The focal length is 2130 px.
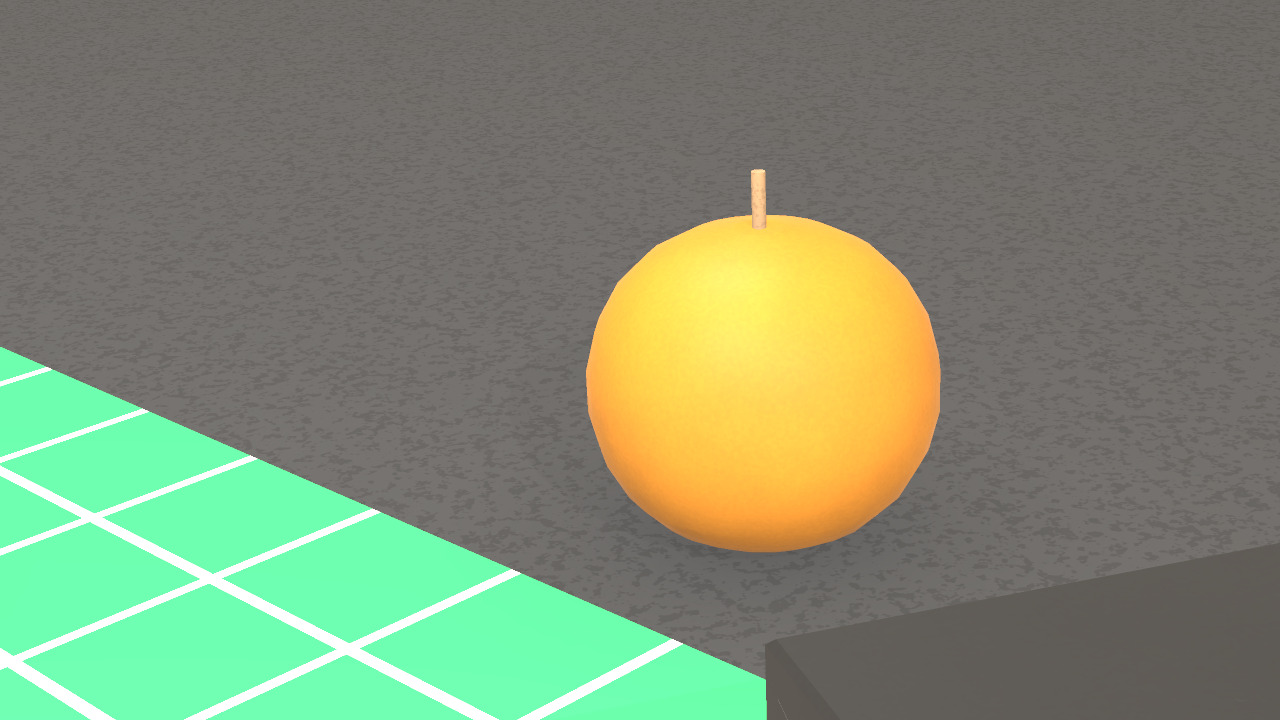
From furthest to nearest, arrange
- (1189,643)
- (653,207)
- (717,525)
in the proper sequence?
(653,207), (717,525), (1189,643)

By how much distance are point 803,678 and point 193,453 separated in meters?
0.27

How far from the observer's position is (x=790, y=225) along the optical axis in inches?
14.71

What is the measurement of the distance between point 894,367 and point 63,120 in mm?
433

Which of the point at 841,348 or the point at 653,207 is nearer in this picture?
the point at 841,348

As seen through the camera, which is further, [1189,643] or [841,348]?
[841,348]

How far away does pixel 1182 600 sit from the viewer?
198mm

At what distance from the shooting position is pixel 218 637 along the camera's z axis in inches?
14.26

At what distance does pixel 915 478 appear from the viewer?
1.352 feet

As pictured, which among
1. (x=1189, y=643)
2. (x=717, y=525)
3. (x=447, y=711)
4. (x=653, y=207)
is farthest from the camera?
(x=653, y=207)

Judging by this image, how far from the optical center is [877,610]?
0.36 metres

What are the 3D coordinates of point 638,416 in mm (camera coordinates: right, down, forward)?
(0, 10, 361)

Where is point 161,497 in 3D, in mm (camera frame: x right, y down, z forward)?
(-94, 27, 418)

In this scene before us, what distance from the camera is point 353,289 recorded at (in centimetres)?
53.4

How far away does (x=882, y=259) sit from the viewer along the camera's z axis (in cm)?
37.4

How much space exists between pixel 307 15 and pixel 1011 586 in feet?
1.84

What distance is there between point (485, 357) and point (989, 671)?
0.31 metres

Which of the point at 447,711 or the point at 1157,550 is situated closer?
the point at 447,711

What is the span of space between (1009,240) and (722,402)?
0.21 meters

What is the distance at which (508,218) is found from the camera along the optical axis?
58.6 centimetres

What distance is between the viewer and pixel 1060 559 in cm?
37.7

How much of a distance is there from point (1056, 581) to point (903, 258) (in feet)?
0.59

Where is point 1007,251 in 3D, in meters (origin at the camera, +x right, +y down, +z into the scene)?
(0.093, -0.028, 0.540)
